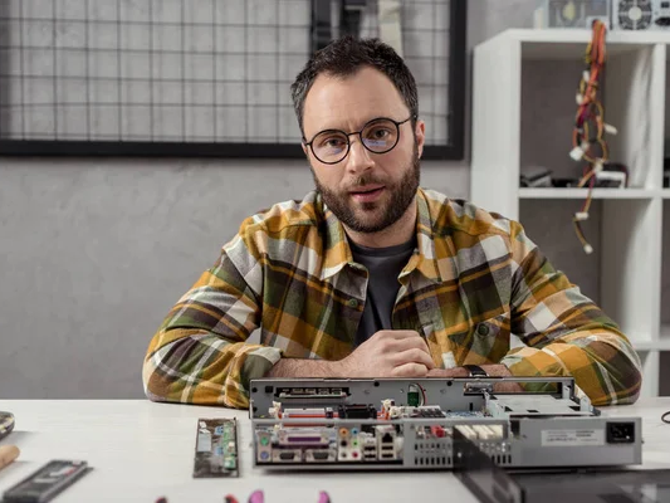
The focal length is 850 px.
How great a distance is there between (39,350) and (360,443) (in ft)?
6.27

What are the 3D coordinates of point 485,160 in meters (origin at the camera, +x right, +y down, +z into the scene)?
(0.46, -0.28, 2.59)

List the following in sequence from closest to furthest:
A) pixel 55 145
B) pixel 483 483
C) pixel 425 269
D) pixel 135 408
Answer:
pixel 483 483 < pixel 135 408 < pixel 425 269 < pixel 55 145

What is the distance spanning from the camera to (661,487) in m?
0.96

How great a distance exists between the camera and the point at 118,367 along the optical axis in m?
2.68

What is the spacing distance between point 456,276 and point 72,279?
1379mm

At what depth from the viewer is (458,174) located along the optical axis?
2728mm

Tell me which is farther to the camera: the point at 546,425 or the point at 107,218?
the point at 107,218

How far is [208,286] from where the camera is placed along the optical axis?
67.2 inches

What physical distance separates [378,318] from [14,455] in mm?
876

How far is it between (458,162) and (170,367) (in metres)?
1.50

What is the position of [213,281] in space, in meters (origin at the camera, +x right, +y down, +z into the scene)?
(-0.25, 0.06, 1.72)

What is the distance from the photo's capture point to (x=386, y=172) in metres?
1.70

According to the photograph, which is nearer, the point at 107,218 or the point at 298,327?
the point at 298,327

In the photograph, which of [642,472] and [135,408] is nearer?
[642,472]

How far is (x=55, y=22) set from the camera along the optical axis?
8.44ft

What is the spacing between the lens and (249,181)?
2.66m

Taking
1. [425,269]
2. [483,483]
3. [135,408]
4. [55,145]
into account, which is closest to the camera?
[483,483]

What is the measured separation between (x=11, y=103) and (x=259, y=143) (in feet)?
2.51

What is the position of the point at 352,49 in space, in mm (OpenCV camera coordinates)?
(36, -415, 1748)

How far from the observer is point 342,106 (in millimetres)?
1672

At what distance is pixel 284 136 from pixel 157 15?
0.53 metres

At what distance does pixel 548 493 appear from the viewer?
3.03 ft
